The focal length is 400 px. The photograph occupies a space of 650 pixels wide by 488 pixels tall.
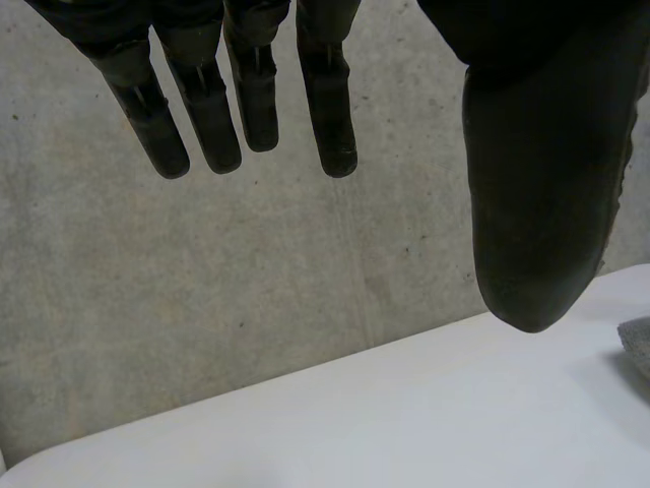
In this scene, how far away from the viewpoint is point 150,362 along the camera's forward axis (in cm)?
60.8

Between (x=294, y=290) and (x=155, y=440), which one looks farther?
(x=294, y=290)

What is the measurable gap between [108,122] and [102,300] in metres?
0.263

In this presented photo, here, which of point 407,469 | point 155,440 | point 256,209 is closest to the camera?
point 407,469

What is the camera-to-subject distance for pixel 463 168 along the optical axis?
29.02 inches

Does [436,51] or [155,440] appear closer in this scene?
[155,440]

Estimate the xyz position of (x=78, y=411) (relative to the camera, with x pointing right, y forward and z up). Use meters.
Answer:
(-0.366, 0.585, -0.243)

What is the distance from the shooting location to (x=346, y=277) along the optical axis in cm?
68.4

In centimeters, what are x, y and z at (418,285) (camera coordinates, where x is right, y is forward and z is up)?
(16.8, 72.1, -6.8)

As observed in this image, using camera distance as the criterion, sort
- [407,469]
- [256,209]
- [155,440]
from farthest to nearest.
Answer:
[256,209]
[155,440]
[407,469]

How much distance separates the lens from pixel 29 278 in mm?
564

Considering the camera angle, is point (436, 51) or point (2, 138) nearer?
point (2, 138)

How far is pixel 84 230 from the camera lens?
579mm

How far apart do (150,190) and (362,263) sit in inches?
14.08

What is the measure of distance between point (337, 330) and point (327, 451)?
235 millimetres

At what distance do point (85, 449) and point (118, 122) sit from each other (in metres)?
0.468

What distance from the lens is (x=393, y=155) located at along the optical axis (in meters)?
0.699

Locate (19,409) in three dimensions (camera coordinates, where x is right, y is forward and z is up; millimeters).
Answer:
(-439, 566, -232)

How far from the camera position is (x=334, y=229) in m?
0.676

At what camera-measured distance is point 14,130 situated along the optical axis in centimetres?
55.3

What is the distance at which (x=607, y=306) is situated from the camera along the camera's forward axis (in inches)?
27.31

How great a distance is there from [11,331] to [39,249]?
122 mm

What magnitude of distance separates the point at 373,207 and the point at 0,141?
0.559 m
